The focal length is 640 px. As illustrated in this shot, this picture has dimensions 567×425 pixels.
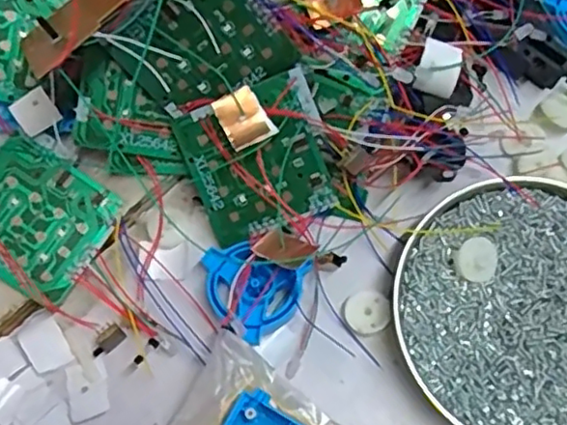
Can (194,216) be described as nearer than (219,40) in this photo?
No

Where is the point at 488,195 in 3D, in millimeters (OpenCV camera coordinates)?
(109, -9, 338)

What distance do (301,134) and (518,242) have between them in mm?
127

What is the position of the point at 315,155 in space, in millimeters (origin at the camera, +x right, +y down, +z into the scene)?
(16, -29, 327)

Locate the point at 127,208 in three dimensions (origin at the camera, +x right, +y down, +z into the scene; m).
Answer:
(-0.083, -0.002, 0.340)

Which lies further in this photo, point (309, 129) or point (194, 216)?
point (194, 216)

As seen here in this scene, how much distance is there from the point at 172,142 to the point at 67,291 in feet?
0.31

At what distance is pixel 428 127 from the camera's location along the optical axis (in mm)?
325

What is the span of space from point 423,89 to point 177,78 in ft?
0.41

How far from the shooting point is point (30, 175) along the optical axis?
33.6 cm

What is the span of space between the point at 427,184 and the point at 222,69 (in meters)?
0.13

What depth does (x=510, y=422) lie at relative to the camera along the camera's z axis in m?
0.30

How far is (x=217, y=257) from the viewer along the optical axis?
33.6 cm

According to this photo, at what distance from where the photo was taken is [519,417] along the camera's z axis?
0.988ft

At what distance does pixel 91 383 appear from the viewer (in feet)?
1.06

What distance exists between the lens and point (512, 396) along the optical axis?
0.31 meters

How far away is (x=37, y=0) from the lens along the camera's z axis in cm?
32.5

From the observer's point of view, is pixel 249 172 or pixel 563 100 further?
pixel 563 100

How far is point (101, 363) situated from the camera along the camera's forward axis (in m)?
0.33

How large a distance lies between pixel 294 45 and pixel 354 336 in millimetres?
153

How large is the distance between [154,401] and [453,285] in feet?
0.53
